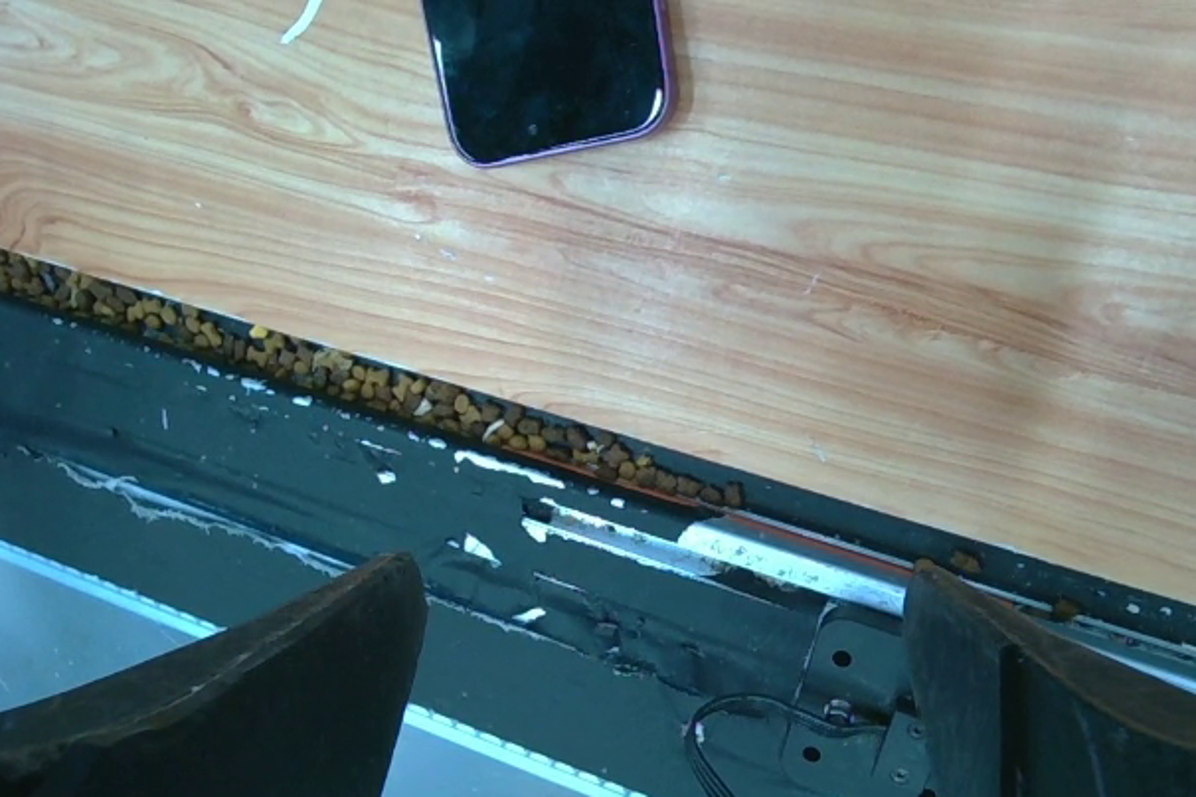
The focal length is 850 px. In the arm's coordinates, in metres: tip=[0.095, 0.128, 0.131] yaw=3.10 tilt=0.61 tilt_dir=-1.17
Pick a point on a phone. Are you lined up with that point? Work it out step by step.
Phone: at (552, 70)
Where the gripper would land, going straight down: (790, 403)
Offset right in the picture ≈ -0.068 m
Offset up in the picture ≈ 0.094 m
Picture right, in the arm's axes = (cos(yaw), sin(yaw)) = (cos(3.10), sin(3.10)) = (-0.999, 0.042)
Picture up, in the arm's axes = (-sin(yaw), cos(yaw)) = (-0.042, -0.999)
Move = offset right * picture right + offset up * picture up = -0.068 * (-0.999, 0.042) + 0.094 * (-0.042, -0.999) = (0.064, -0.097) m
Target = tip + move = (0.095, 0.128) + (0.064, -0.097) = (0.159, 0.031) m
Length of the move = sqrt(0.064^2 + (-0.097)^2) = 0.116 m
Lined up (within 0.02 m)? 0.116 >= 0.02, so no
